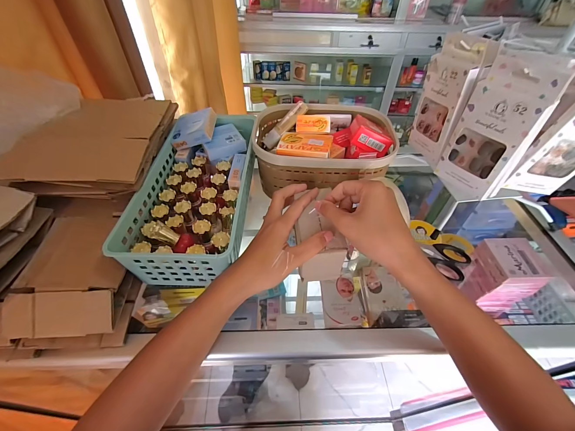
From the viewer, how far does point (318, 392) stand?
1130mm

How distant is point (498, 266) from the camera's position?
42.6 cm

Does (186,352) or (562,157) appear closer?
(186,352)

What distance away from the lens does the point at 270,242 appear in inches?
11.37

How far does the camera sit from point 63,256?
302mm

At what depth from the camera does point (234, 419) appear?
1.062 m

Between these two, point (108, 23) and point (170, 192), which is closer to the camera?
point (170, 192)

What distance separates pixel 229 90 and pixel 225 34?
23.5 centimetres

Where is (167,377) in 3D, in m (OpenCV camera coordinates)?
(-0.110, 0.148, 0.242)

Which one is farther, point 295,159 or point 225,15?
point 225,15

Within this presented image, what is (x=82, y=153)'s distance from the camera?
0.436 metres

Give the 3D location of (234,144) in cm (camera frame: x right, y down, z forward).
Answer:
(-8.6, -11.4, 42.5)

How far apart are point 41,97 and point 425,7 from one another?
182.8cm

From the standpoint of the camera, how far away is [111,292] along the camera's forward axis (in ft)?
0.932

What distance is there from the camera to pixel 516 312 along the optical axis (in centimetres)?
56.5

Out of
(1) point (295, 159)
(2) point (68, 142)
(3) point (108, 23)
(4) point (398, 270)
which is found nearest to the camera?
(4) point (398, 270)

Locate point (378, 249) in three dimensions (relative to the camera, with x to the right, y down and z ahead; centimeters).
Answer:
(8.7, 3.2, 25.3)

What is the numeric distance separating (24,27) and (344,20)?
1.438 meters

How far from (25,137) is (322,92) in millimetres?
1625

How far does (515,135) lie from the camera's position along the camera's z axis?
0.270 m

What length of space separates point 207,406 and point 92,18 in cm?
130.9

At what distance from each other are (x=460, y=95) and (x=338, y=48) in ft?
4.587

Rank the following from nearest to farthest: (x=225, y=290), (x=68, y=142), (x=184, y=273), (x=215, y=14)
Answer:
1. (x=225, y=290)
2. (x=184, y=273)
3. (x=68, y=142)
4. (x=215, y=14)
